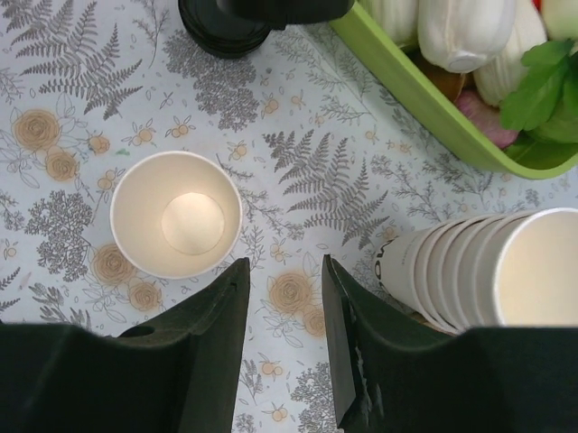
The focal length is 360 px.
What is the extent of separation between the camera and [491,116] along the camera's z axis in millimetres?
333

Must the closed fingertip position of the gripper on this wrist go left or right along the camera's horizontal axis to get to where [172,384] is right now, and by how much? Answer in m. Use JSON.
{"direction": "left", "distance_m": 0.017}

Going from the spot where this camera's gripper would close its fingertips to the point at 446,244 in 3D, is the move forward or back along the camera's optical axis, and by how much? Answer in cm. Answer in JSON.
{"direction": "forward", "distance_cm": 8.4}

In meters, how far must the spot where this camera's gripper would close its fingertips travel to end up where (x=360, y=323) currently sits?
0.071

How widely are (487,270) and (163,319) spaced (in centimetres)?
17.3

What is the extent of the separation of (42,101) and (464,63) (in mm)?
382

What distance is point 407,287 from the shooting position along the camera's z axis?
0.279 meters

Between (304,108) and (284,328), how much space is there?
0.230 metres

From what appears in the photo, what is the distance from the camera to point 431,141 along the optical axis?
39.8cm

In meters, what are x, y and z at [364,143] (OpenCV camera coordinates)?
(0.081, -0.083, 0.385)

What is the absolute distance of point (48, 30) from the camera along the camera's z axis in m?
0.341

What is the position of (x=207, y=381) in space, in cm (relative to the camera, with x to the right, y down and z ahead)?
(-1.7, 3.3, 7.3)

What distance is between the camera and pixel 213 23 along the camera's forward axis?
1.043 ft

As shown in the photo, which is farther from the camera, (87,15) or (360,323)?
(87,15)

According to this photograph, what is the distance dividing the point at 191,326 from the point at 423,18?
1.034 ft

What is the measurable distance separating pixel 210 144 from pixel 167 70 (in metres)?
0.087

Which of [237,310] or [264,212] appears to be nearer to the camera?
[237,310]

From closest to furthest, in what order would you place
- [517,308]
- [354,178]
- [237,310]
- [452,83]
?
[237,310] < [517,308] < [452,83] < [354,178]

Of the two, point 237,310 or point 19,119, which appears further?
point 19,119

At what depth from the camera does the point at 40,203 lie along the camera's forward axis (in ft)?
1.080

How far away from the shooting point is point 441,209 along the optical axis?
0.394 m

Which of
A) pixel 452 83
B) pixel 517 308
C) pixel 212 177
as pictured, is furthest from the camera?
pixel 452 83

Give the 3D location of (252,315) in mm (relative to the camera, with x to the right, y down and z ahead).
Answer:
(-37, 95, 353)

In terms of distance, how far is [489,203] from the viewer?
1.326ft

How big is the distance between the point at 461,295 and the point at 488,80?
221 mm

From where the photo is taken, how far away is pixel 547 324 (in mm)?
204

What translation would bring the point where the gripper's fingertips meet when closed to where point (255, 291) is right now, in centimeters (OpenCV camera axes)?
(-3.3, 5.2, 20.6)
